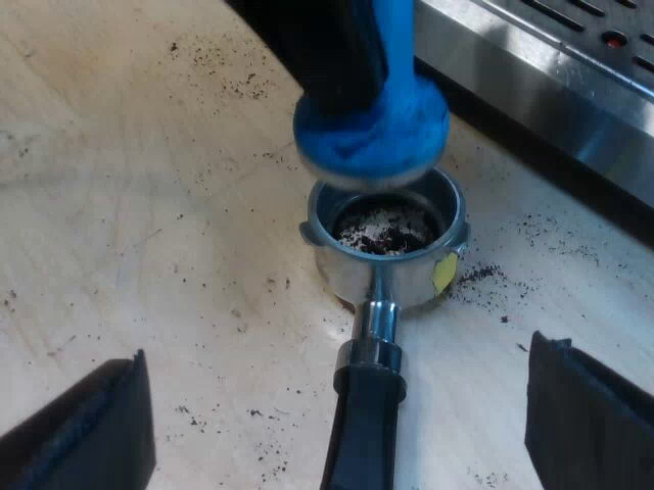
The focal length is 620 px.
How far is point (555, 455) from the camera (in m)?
0.099
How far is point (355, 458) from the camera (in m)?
0.195
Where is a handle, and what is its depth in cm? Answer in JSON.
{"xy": [371, 390], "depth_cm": 20.9}
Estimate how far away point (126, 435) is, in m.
0.090
